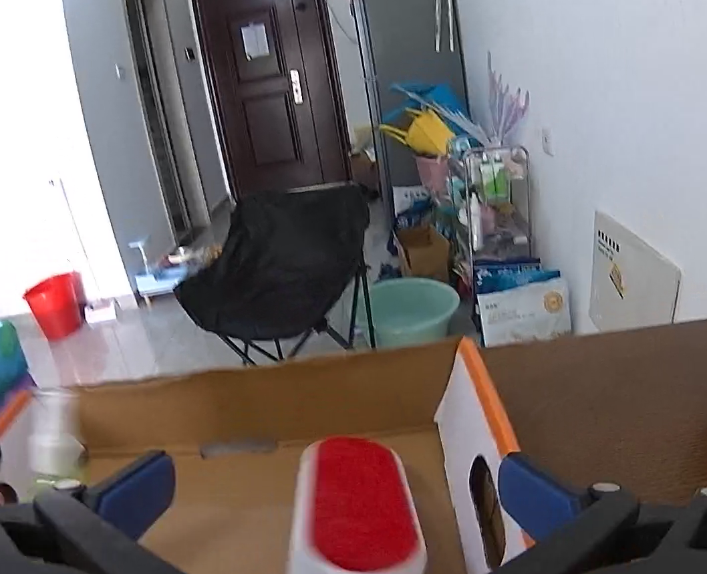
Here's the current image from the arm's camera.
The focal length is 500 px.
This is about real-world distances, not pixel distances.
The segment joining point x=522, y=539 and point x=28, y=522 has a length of 0.16 m.
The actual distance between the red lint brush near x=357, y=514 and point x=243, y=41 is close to 4.58 m.
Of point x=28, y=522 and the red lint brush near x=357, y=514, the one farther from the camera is the red lint brush near x=357, y=514.
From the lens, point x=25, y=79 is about 2.06 m away.
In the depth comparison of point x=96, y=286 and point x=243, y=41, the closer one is point x=96, y=286.
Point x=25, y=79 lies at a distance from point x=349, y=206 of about 2.03 m.
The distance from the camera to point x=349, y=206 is 1.50 m.
